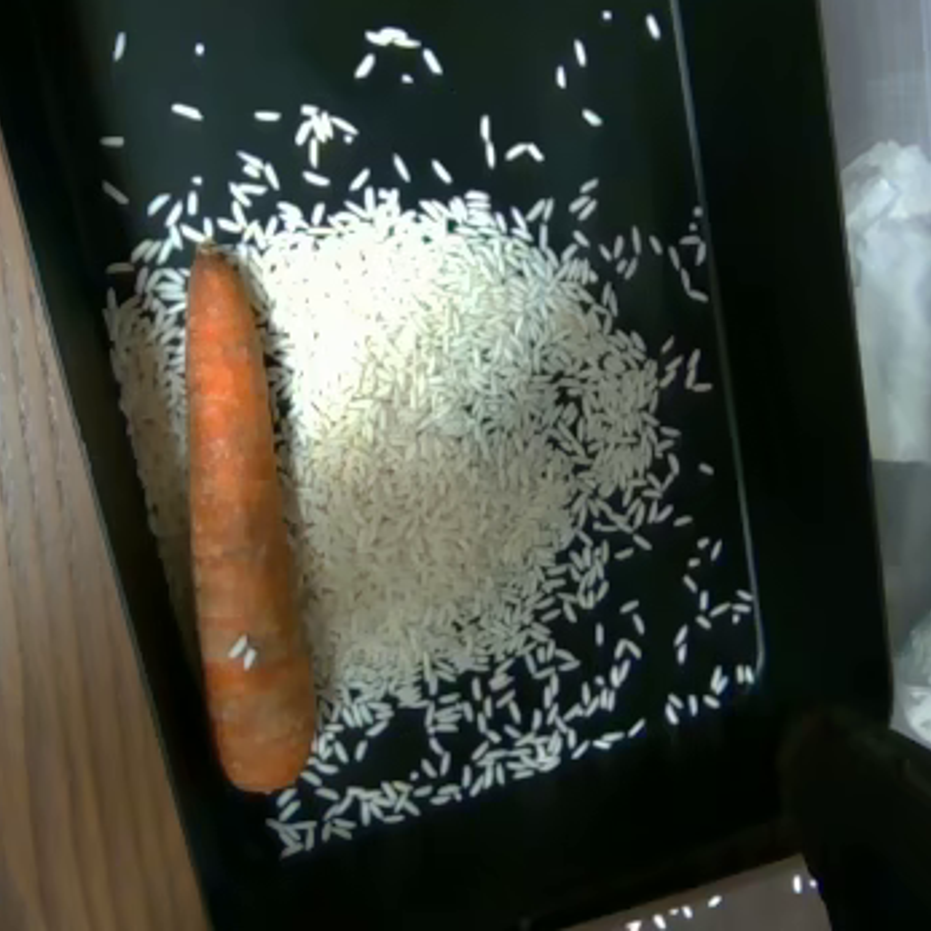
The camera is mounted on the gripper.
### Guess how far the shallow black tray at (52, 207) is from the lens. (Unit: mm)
204 mm

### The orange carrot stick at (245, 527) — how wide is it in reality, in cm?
2.3 cm

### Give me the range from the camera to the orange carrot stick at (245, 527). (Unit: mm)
203 mm

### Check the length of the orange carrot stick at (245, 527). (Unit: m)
0.131 m

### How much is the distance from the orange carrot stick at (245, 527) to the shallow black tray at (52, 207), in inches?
3.5 in

